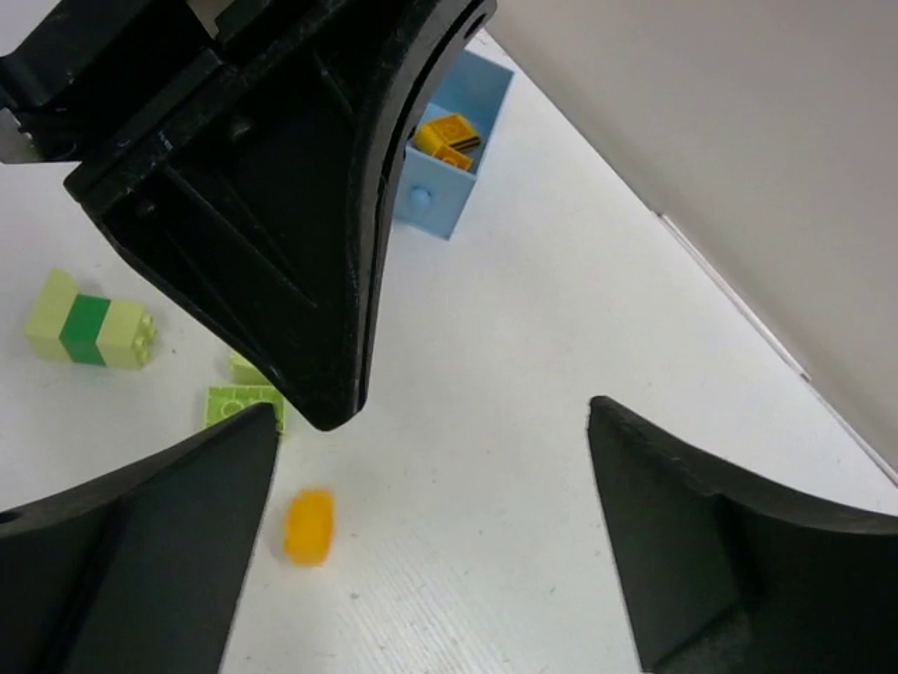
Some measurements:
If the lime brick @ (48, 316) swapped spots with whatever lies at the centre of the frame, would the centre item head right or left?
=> left
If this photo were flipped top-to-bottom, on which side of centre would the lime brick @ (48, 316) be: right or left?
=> left
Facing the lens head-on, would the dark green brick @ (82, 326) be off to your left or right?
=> right
